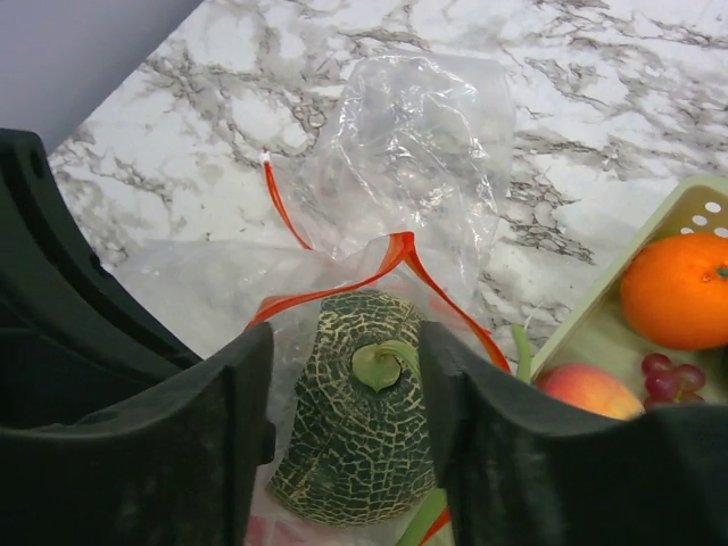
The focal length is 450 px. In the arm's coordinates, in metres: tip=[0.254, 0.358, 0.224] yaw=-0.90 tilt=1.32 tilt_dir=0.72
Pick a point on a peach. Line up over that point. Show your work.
Peach: pixel (582, 386)
Spot straight below the gripper: (365, 356)
Offset right in the picture ≈ 0.106 m
Offset up in the picture ≈ 0.002 m
Picture right, in the arm's axes = (cos(yaw), sin(yaw)) = (cos(-0.90), sin(-0.90)) = (0.622, -0.783)
Picture up, in the arm's axes = (-sin(yaw), cos(yaw)) = (0.783, 0.622)
Move = offset right × picture right + offset up × picture up = 0.106 × (0.622, -0.783) + 0.002 × (0.783, 0.622) = (0.067, -0.082) m
Target = tip + move = (0.254, 0.358) + (0.067, -0.082) = (0.321, 0.276) m
Length of the move = √(0.067² + (-0.082)²) = 0.106 m
Lined up before the move (within 0.02 m)? 0.106 ≥ 0.02, so no
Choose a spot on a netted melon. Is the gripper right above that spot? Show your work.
Netted melon: pixel (355, 469)
Spot straight below the gripper: (365, 356)
Offset right in the picture ≈ -0.007 m
Offset up in the picture ≈ -0.041 m
Picture right, in the arm's axes = (cos(yaw), sin(yaw)) = (cos(-0.90), sin(-0.90)) = (0.622, -0.783)
Picture up, in the arm's axes = (-sin(yaw), cos(yaw)) = (0.783, 0.622)
Move = offset right × picture right + offset up × picture up = -0.007 × (0.622, -0.783) + (-0.041) × (0.783, 0.622) = (-0.036, -0.020) m
Target = tip + move = (0.254, 0.358) + (-0.036, -0.020) = (0.218, 0.338) m
Length of the move = √((-0.036)² + (-0.020)²) = 0.041 m
Lined up (within 0.02 m)? 0.041 ≥ 0.02, so no
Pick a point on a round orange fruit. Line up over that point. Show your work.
Round orange fruit: pixel (673, 290)
Spot straight below the gripper: (365, 356)
Offset right in the picture ≈ 0.167 m
Offset up in the picture ≈ 0.053 m
Picture right, in the arm's axes = (cos(yaw), sin(yaw)) = (cos(-0.90), sin(-0.90)) = (0.622, -0.783)
Picture up, in the arm's axes = (-sin(yaw), cos(yaw)) = (0.783, 0.622)
Move = offset right × picture right + offset up × picture up = 0.167 × (0.622, -0.783) + 0.053 × (0.783, 0.622) = (0.145, -0.098) m
Target = tip + move = (0.254, 0.358) + (0.145, -0.098) = (0.399, 0.260) m
Length of the move = √(0.145² + (-0.098)²) = 0.175 m
Lined up before the move (within 0.02 m)? 0.175 ≥ 0.02, so no
